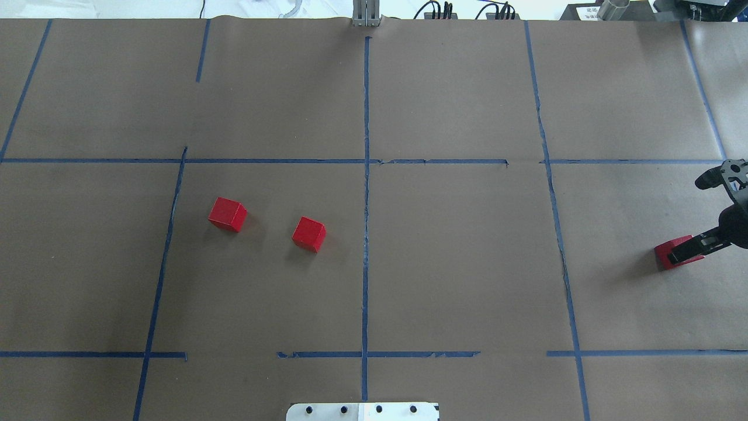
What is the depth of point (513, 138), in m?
0.925
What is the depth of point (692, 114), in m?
0.946
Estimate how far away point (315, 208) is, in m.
0.858
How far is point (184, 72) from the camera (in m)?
0.979
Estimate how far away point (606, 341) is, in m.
0.767
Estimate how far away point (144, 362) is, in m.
0.744
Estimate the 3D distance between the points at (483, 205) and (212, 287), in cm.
57.3
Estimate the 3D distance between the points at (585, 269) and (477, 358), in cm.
28.5
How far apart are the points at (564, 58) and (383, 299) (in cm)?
73.4
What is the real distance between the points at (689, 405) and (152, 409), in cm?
95.5
